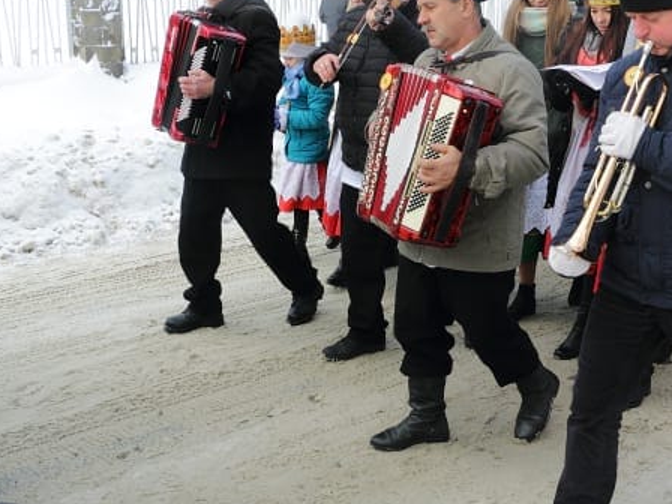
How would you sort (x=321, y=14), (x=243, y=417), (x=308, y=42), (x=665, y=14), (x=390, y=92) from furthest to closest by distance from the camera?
1. (x=321, y=14)
2. (x=308, y=42)
3. (x=243, y=417)
4. (x=390, y=92)
5. (x=665, y=14)

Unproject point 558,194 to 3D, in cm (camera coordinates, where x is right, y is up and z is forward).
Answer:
(128, 33, 536)

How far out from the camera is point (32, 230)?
7.49 metres

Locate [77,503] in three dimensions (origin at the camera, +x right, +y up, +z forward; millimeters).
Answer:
(-1036, -1010, 3917)

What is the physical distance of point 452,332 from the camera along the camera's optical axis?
568 centimetres

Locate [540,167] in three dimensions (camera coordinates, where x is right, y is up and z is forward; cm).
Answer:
(81, 33, 367)

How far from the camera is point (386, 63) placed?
4874mm

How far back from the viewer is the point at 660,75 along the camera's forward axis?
3.00 meters

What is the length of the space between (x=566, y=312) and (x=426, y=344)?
2043mm

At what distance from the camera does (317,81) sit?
4.86 meters

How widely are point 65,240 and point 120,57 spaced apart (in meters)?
4.16

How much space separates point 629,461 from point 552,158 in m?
2.06

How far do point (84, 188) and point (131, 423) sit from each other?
393cm

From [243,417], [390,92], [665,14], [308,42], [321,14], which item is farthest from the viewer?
[321,14]

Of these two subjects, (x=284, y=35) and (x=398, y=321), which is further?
(x=284, y=35)

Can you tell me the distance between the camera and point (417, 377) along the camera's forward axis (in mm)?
4208

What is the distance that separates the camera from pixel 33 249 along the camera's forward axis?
7.20 metres

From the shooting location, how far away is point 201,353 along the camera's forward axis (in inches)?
212

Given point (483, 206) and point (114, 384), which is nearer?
point (483, 206)

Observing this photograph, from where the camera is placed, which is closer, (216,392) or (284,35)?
(216,392)

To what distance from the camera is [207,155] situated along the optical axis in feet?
17.6

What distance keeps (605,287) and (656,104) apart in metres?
0.66

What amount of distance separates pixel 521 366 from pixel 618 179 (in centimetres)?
137
